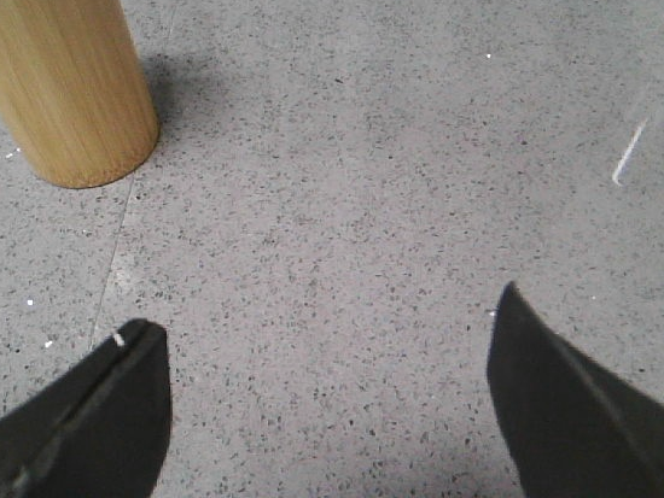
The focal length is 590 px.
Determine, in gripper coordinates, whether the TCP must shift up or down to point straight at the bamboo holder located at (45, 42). Up.
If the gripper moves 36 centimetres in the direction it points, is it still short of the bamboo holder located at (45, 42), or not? No.
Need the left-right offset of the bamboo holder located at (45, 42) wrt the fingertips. 126 millimetres left.
